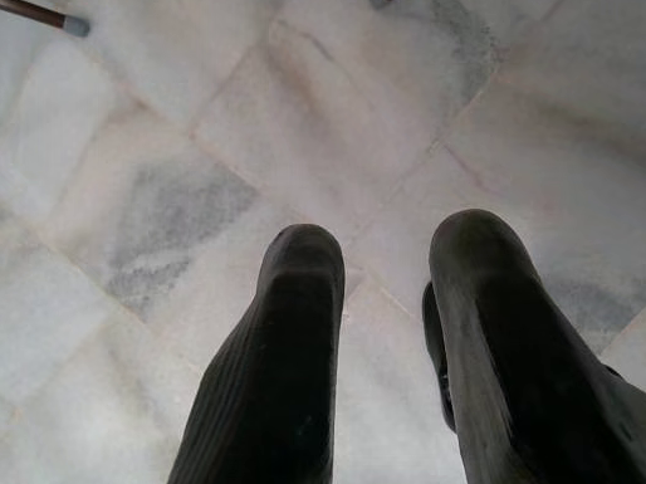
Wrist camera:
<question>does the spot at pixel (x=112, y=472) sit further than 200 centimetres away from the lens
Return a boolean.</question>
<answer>false</answer>
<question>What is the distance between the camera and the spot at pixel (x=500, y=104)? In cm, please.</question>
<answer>Roughly 62.9 centimetres.</answer>
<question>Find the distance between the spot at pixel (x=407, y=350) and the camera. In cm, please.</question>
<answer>The spot at pixel (x=407, y=350) sits about 66.0 centimetres away.</answer>
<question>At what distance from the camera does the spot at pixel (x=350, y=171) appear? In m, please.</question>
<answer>The spot at pixel (x=350, y=171) sits about 0.670 metres away.</answer>
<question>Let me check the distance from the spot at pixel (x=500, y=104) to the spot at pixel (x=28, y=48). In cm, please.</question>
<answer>About 68.4 centimetres apart.</answer>
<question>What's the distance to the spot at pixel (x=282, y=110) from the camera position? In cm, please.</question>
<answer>About 68.8 centimetres from the camera.</answer>
